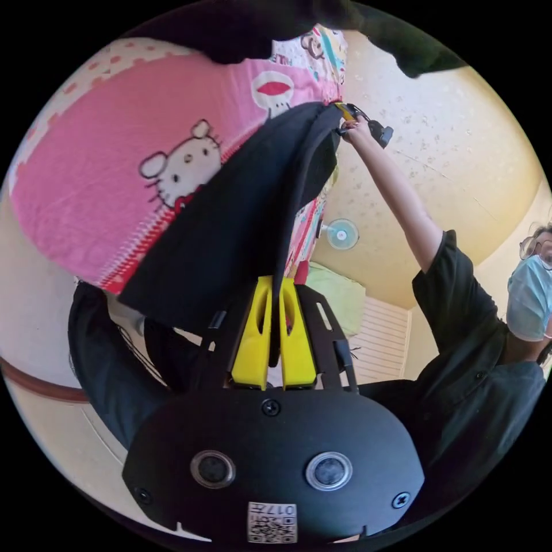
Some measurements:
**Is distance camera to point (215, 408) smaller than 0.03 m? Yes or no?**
No

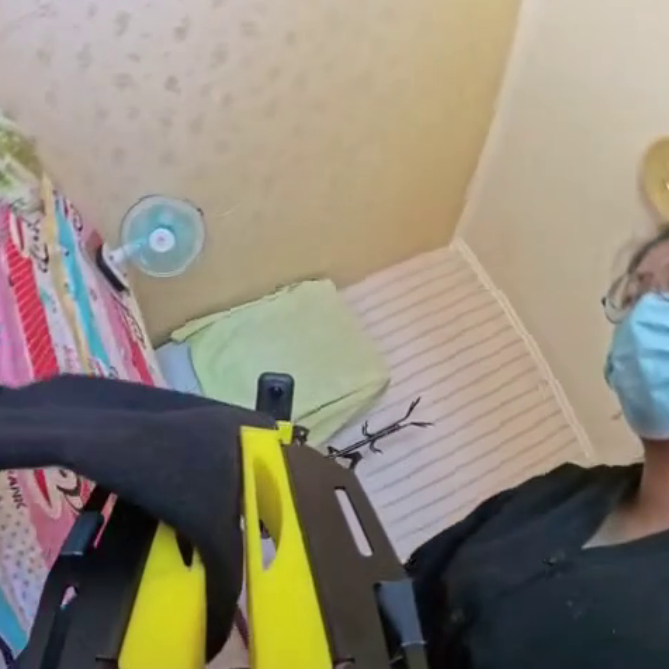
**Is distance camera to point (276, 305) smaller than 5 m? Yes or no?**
Yes

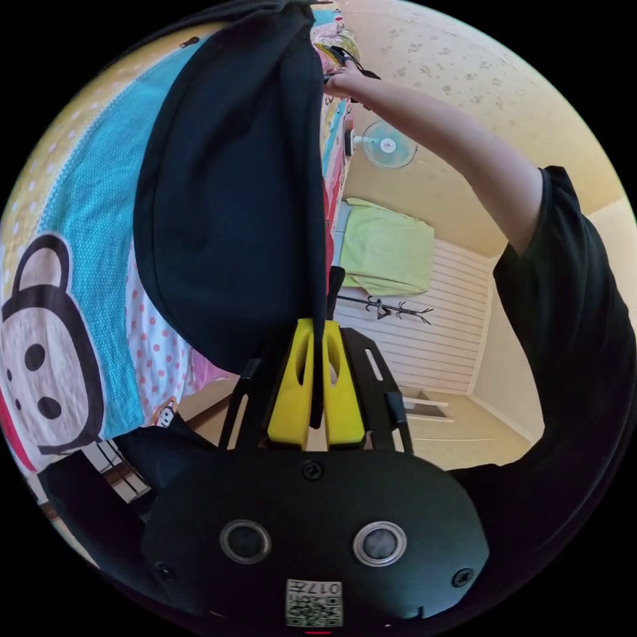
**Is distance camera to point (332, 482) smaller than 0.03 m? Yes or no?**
No

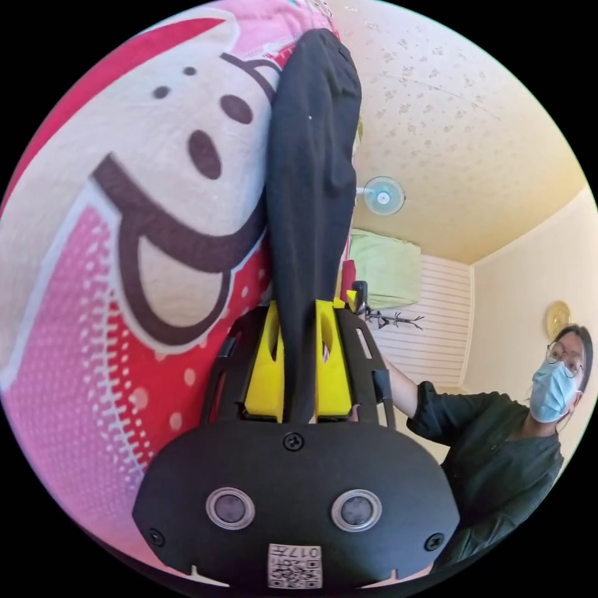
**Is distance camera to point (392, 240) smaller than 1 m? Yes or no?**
No

